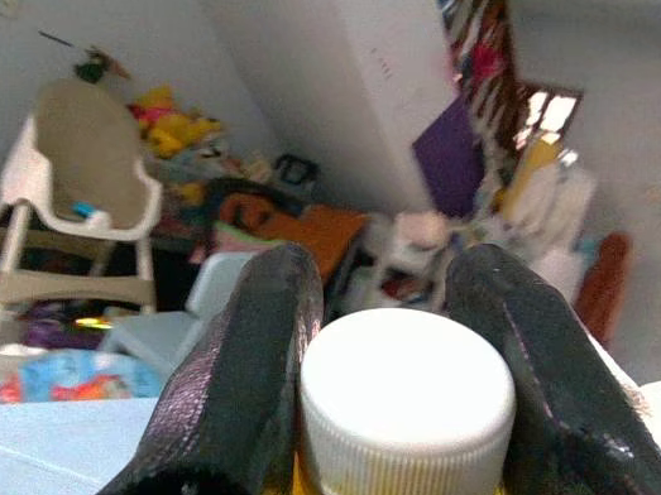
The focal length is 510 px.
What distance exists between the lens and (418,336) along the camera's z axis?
0.07m

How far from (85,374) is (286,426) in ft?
3.96

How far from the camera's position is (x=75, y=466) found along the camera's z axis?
12.65 inches

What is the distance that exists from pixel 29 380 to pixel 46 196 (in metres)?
0.48

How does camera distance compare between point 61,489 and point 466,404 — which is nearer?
point 466,404

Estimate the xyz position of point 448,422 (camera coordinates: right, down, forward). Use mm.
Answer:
(13, 20, 59)

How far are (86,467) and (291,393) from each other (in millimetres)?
322

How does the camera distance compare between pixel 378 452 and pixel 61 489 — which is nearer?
pixel 378 452

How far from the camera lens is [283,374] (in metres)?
0.06

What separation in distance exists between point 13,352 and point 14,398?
0.313 ft

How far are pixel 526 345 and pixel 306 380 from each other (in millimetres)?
29

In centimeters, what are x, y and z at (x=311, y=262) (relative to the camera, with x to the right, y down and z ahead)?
(-0.4, 0.3, 9.6)

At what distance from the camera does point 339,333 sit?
0.07 m

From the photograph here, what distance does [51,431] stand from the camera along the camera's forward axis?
0.34 metres

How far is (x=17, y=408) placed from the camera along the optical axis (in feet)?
1.16

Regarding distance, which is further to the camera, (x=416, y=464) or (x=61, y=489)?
(x=61, y=489)

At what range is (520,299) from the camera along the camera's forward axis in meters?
0.07

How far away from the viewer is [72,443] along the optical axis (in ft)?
1.11

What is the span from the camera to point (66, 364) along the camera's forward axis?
1118mm

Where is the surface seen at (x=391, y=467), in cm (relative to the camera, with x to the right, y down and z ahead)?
(0.7, 2.4, 5.7)
